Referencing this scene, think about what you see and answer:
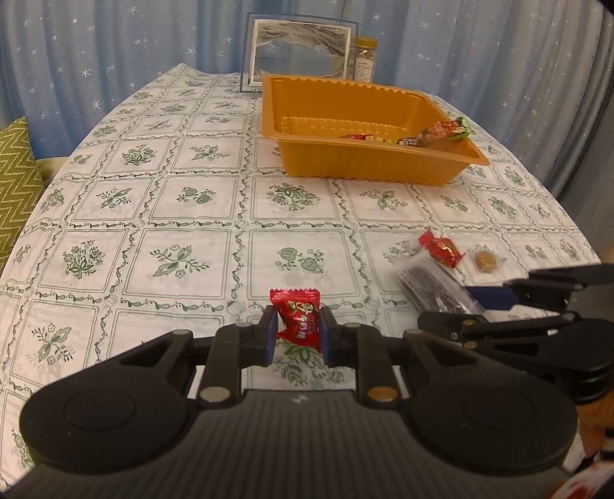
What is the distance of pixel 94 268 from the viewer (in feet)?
0.664

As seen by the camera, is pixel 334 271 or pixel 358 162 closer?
pixel 334 271

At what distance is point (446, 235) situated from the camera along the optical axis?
0.274 meters

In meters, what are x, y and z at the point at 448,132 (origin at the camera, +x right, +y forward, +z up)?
(0.197, 0.320, 0.145)

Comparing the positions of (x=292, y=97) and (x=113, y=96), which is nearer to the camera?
(x=292, y=97)

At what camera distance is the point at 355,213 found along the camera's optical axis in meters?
0.284

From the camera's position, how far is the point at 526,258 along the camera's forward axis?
0.263 metres

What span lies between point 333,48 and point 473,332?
0.537 meters

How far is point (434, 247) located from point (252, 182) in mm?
197

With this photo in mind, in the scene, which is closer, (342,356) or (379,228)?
(342,356)

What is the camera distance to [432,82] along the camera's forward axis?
0.699m

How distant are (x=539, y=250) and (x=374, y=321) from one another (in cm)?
27.0

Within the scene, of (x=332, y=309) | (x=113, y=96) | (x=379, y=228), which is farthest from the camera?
(x=113, y=96)

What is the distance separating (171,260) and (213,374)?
17.4 cm

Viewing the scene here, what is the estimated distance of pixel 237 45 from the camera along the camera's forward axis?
0.617 m

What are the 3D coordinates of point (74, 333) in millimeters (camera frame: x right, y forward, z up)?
(-170, 159, -69)

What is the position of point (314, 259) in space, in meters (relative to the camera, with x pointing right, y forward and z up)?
(0.012, 0.236, -0.014)

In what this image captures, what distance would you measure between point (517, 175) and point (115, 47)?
40.25 inches

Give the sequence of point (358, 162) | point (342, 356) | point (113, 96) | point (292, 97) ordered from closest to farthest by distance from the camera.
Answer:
point (342, 356) < point (358, 162) < point (292, 97) < point (113, 96)

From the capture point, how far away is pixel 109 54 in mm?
545

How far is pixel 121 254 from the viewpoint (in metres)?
0.216

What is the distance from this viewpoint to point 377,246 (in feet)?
0.835

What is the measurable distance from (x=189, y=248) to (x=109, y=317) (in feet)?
0.295
